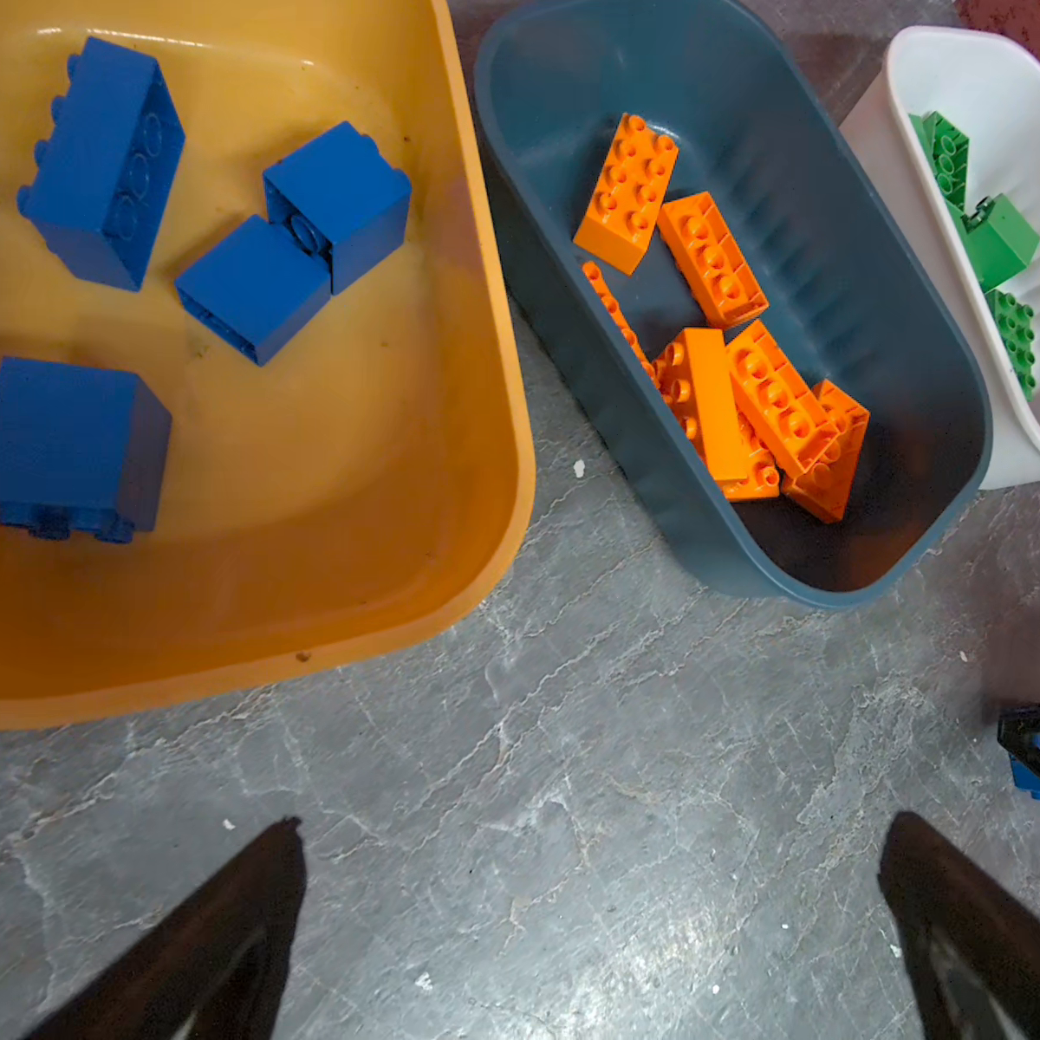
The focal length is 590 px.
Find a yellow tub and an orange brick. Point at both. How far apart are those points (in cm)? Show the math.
Yellow tub: pixel (349, 464), depth ≈ 21.8 cm
Orange brick: pixel (614, 232), depth ≈ 26.5 cm
Difference in the image plane ≈ 14.3 cm
Depth difference = 26.5 - 21.8 = 4.7 cm
Total distance = √(difference in the image plane² + depth difference²) = √(14.3² + 4.7²) = 15.1 cm
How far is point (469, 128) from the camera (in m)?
0.195
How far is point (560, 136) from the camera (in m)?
0.278
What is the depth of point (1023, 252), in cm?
36.3
